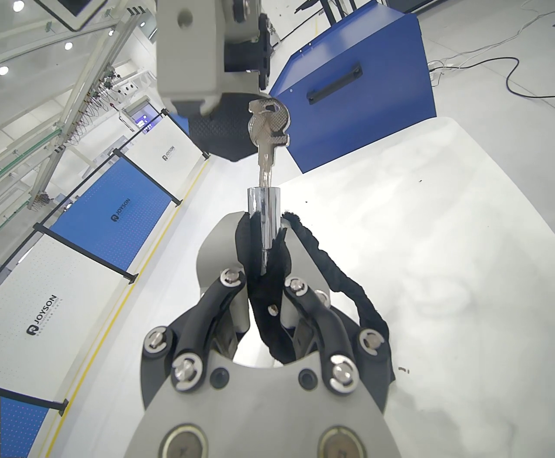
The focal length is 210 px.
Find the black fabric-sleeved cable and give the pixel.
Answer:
(343, 282)

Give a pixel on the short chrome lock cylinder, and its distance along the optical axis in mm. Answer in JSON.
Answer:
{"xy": [263, 207], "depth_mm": 114}

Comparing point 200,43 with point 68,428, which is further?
point 68,428

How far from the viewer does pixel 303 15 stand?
13.005 ft

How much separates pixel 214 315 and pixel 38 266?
317.3 centimetres

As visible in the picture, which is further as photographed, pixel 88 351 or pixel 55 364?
pixel 88 351

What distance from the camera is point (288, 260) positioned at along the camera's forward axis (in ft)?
0.330

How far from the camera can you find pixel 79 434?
1.499 metres

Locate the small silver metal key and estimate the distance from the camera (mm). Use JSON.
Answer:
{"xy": [268, 124], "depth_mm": 110}

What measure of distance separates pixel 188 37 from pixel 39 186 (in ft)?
20.362

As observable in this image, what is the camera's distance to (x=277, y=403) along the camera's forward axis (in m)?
0.053

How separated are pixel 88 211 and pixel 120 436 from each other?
2.441 m

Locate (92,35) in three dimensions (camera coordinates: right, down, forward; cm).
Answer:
(-350.4, -398.8, 369.7)

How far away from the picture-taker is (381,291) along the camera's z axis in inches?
12.21

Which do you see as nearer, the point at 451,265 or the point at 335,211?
the point at 451,265

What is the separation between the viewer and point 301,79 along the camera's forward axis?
52.5cm

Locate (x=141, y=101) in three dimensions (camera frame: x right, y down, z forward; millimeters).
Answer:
(-2864, -3036, 4587)

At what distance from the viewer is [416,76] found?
463 millimetres

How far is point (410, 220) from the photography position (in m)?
0.352

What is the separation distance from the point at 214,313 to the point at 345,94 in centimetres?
63.7
